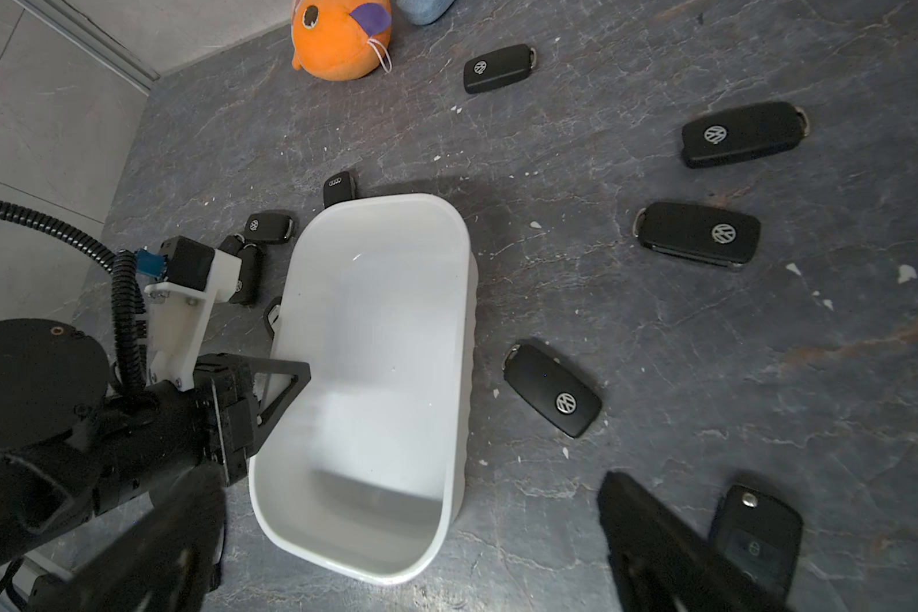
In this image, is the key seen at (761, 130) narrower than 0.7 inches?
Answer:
no
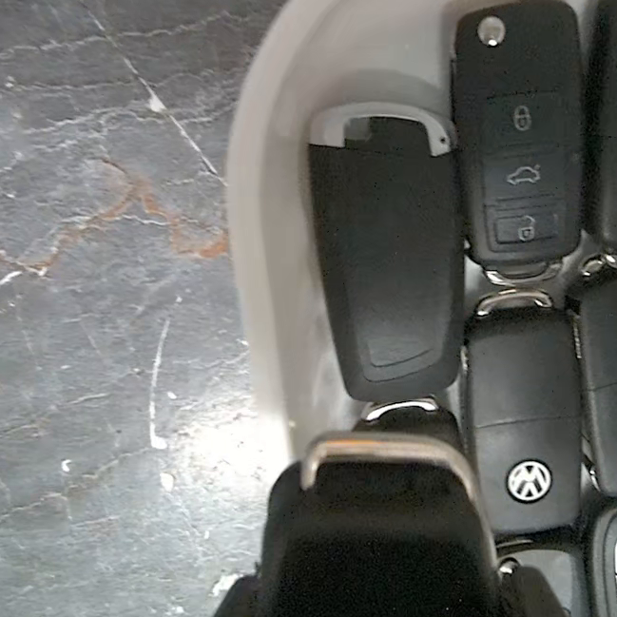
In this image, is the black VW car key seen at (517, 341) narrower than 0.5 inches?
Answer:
no
